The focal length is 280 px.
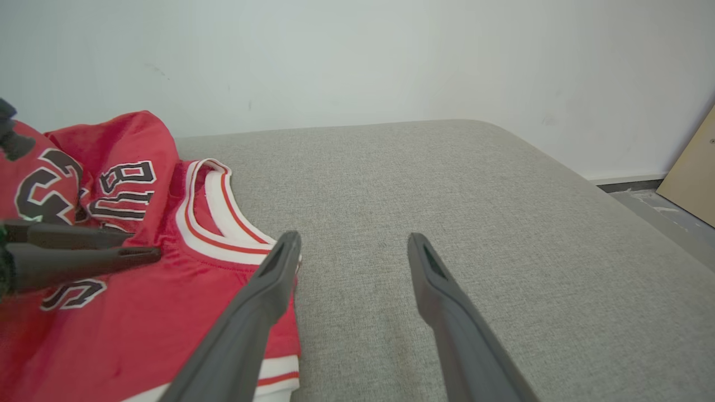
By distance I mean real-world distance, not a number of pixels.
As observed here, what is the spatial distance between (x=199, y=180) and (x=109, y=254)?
0.097 meters

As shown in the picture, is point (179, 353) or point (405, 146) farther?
point (405, 146)

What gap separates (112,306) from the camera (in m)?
0.164

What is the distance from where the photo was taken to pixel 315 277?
0.618ft

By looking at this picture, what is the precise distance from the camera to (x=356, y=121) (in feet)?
2.037

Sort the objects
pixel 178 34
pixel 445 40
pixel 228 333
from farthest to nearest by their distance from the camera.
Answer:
1. pixel 445 40
2. pixel 178 34
3. pixel 228 333

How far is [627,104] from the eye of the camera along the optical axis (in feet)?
2.325

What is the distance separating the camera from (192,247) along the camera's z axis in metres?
0.200

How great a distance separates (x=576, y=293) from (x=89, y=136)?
0.423 meters

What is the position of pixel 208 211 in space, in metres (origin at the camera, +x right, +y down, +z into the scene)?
(-0.122, 0.009, 0.229)

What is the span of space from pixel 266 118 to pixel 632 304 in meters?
0.609

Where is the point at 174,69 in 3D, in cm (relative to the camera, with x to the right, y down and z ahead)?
(-34.1, -24.7, 51.0)

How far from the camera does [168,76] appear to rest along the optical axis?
0.515 meters

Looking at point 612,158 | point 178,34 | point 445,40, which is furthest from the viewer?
point 612,158

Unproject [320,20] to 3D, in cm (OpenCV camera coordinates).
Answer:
(-6.4, -33.1, 50.3)

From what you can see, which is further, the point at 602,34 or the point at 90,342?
the point at 602,34

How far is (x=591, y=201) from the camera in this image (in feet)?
0.884

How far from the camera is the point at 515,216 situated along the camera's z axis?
0.798ft

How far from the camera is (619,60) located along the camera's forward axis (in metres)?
0.633

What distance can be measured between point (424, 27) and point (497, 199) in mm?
434

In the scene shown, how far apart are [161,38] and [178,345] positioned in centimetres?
55.6

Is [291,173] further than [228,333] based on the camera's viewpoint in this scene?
Yes

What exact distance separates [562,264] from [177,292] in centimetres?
27.0
